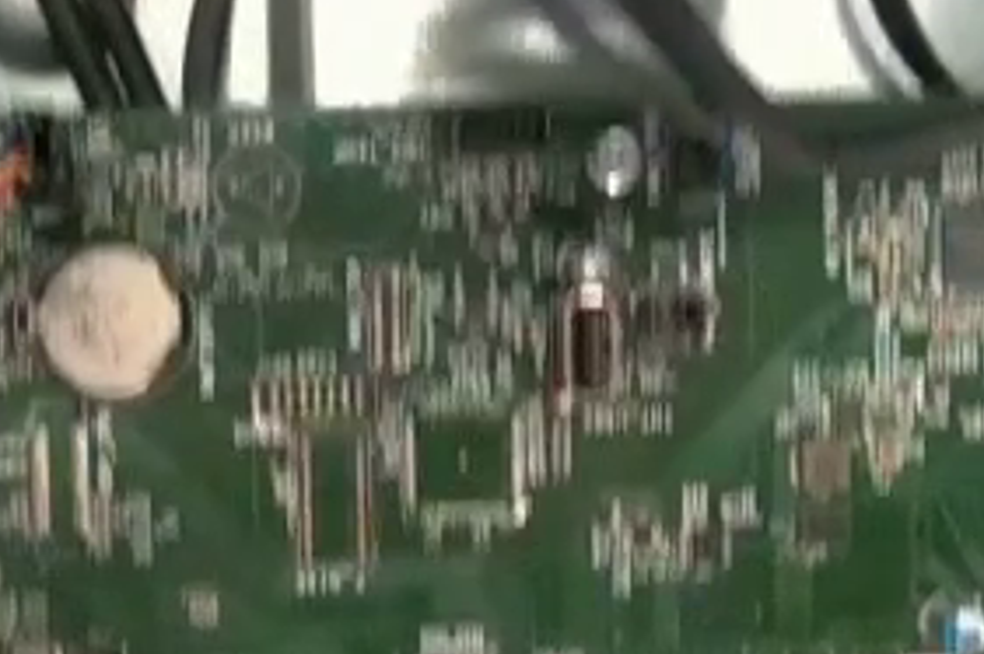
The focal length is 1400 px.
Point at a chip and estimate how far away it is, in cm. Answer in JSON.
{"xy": [978, 229], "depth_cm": 19.7}
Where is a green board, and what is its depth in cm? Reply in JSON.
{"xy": [449, 456], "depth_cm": 19.8}
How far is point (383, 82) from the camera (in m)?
0.209
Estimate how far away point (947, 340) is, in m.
0.197
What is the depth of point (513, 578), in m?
0.198
